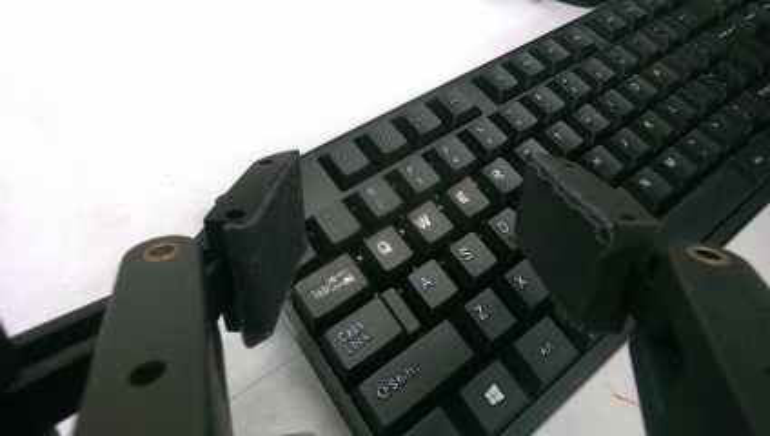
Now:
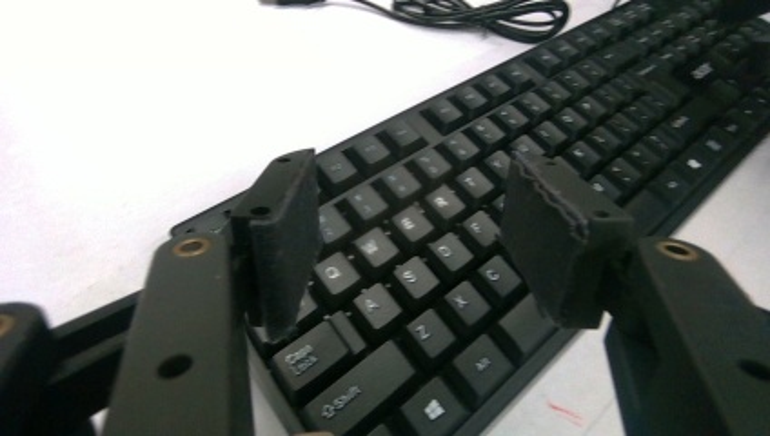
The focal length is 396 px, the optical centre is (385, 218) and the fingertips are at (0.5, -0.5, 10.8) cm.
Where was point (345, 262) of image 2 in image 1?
[398, 236]
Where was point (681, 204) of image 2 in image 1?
[766, 183]
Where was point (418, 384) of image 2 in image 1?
[477, 367]
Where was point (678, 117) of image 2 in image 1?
[765, 83]
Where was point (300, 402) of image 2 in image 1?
[353, 381]
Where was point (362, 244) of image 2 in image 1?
[414, 218]
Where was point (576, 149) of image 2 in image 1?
[646, 120]
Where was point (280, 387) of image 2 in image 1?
[331, 366]
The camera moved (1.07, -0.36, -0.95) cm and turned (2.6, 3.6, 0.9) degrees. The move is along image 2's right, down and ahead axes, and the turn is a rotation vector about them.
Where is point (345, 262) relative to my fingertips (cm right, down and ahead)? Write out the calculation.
Match in image 1: (398, 236)
Lens distortion: small
With the camera's turn undone = (398, 236) rotated by (-2.6, -3.6, -0.9) degrees = (374, 254)
Shift in x = 374 - 345 = 29 px
Pixels from centre = 374 - 385 = -11 px
Depth = (focal length * move right - pixels from centre * move ahead) / shift = (396 * 1.07 - (-11) * (-0.95)) / 29 = (423.72 - 10.45) / 29 = 413.27 / 29 = 14.3 cm
Right of the camera = (x - centre x) * depth / focal length = (345 - 385) * 14.3 / 396 = -1.4 cm
Down from the camera = (y - centre y) * depth / focal length = (262 - 218) * 14.3 / 396 = 1.6 cm
From the fingertips = (right, down, depth) - fingertips = (-1.4, 1.6, 14.3) - (0.5, -0.5, 10.8) = (-1.9, 2.1, 3.5) cm
Would closing now pinch that exact spot? no
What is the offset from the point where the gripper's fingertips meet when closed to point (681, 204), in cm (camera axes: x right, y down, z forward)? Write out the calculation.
Match in image 1: (766, 183)
Lens distortion: small
With the camera's turn undone = (766, 183) rotated by (-2.6, -3.6, -0.9) degrees = (719, 197)
Shift in x = 719 - 681 = 38 px
Pixels from centre = 719 - 385 = 334 px
Depth = (focal length * move right - pixels from centre * move ahead) / shift = (396 * 1.07 - 334 * (-0.95)) / 38 = (423.72 - (-317.3)) / 38 = 741.02 / 38 = 19.5 cm
Right of the camera ≈ 14.8 cm
Down from the camera ≈ -0.7 cm
From the fingertips = (right, down, depth) - fingertips = (14.8, -0.7, 19.5) - (0.5, -0.5, 10.8) = (14.3, -0.2, 8.7) cm
Would closing now pinch that exact spot? no
